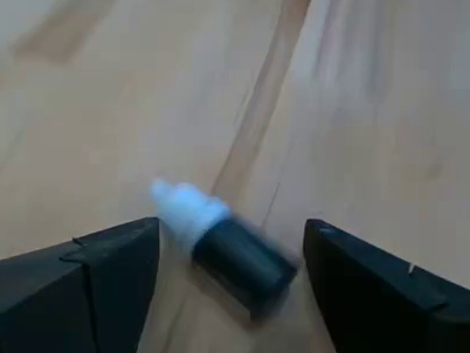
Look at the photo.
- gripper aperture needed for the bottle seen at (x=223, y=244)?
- 0.017 m
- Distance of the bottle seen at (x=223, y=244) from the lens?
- 0.103 m
